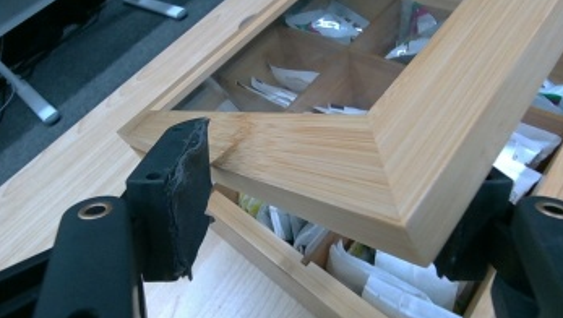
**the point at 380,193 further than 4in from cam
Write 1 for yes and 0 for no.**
0

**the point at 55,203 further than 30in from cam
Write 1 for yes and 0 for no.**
0

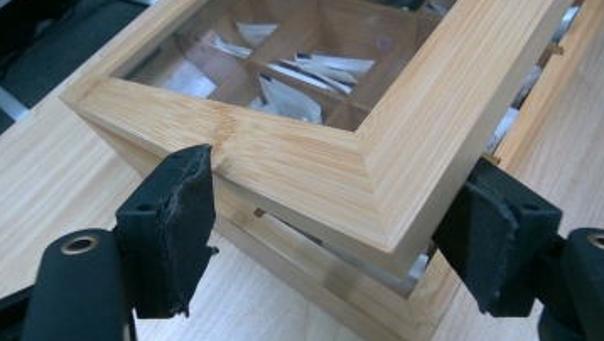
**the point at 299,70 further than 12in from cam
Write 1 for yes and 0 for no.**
0

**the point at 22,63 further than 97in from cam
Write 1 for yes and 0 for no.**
0

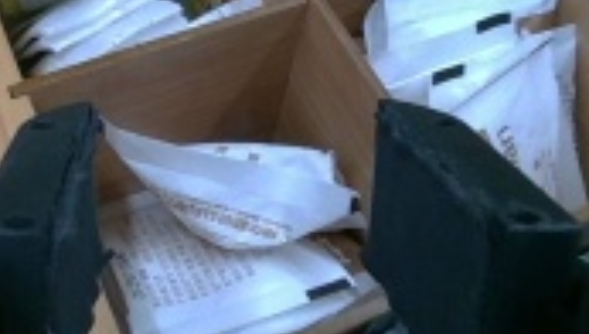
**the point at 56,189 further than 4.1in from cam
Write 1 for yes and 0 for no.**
0

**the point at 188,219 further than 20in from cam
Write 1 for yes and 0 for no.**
0

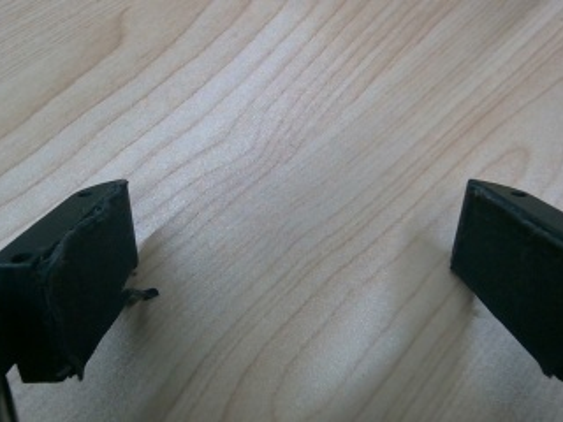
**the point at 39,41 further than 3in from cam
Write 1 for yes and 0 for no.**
1

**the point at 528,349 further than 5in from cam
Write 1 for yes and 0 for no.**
0

